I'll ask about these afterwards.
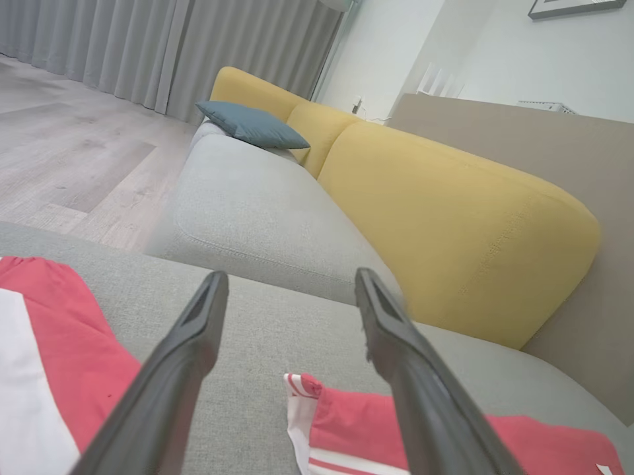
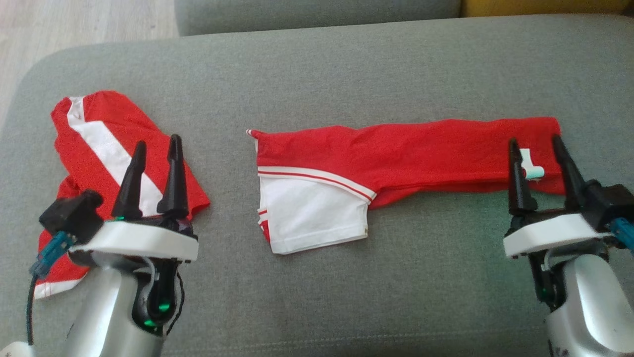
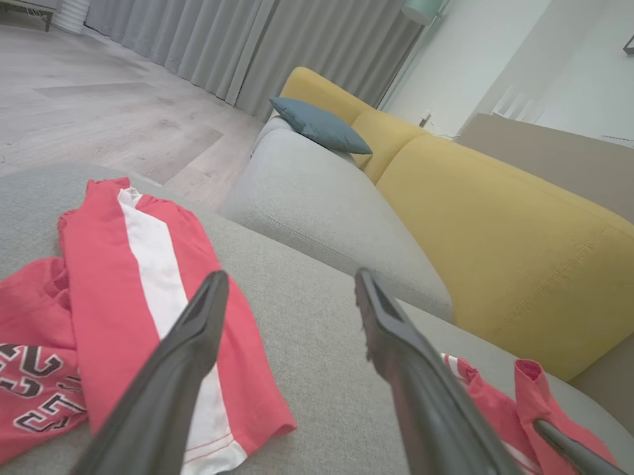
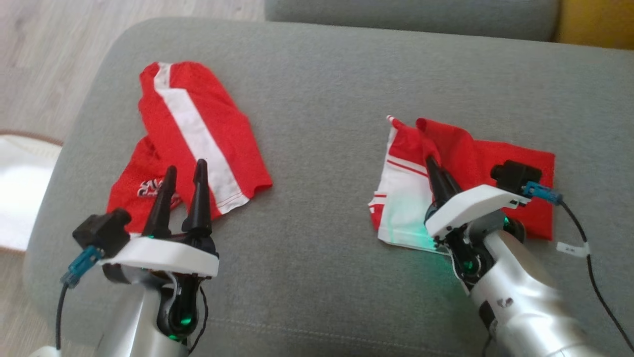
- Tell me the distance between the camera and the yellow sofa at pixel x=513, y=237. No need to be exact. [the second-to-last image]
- 79 centimetres.
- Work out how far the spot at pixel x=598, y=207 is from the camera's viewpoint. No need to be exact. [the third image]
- 73 centimetres.
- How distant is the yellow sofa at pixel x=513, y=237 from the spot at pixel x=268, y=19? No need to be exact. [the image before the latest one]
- 340 centimetres.
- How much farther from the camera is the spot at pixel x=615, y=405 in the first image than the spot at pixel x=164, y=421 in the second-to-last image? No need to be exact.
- 63 centimetres.
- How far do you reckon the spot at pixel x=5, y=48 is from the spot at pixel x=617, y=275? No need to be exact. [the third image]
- 260 centimetres.
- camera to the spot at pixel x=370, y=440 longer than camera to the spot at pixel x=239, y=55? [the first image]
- No.
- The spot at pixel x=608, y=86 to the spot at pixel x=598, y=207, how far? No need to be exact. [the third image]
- 112 centimetres.
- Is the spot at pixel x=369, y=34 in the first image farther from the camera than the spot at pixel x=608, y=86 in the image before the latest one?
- Yes.
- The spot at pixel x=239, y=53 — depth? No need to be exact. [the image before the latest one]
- 330 centimetres.
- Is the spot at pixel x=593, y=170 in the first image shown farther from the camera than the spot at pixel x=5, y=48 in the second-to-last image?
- No.
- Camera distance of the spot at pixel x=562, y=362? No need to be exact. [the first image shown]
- 76 centimetres.
